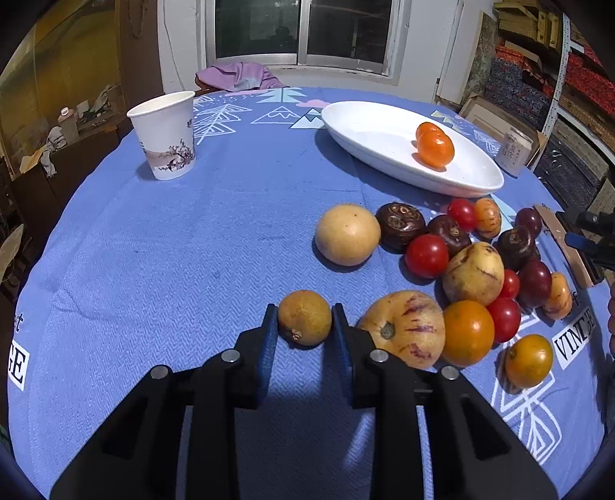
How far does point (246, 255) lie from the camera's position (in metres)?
0.155

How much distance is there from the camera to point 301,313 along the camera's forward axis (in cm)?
10.7

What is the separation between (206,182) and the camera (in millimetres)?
209

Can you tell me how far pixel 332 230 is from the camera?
14.2 centimetres

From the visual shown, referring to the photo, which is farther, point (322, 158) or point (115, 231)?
point (322, 158)

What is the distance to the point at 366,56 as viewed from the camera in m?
1.050

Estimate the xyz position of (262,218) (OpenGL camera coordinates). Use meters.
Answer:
(-0.032, 0.027, -0.179)

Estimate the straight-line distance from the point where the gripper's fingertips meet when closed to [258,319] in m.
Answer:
0.025

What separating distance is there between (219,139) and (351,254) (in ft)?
0.822

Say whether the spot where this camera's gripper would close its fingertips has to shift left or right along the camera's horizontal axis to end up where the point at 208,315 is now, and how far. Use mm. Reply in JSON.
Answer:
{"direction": "left", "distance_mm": 54}

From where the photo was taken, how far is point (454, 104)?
1.123 m

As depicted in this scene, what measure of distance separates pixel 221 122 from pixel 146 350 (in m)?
0.344

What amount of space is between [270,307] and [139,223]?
0.144 meters

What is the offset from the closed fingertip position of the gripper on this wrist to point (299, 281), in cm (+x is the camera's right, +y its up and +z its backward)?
(-0.3, 1.8, -1.5)

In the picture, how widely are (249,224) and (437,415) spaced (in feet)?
0.537

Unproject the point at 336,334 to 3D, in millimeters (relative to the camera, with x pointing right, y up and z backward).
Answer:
(15, -36, -101)

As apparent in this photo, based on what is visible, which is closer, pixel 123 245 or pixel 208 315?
pixel 208 315

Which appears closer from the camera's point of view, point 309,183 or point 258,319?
point 258,319

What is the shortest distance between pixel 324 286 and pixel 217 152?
0.213 meters

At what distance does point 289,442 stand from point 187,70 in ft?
4.937

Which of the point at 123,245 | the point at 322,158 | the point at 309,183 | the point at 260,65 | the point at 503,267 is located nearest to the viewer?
the point at 503,267

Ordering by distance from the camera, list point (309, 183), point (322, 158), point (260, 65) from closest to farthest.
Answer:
point (309, 183) → point (322, 158) → point (260, 65)

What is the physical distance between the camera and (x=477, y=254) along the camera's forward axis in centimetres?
11.7

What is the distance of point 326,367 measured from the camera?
0.112 m

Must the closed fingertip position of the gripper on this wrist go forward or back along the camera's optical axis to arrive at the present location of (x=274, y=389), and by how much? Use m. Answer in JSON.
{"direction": "back", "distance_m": 0.028}

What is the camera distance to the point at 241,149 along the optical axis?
255 mm

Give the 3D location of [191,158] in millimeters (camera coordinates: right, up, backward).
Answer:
(-122, 103, -221)
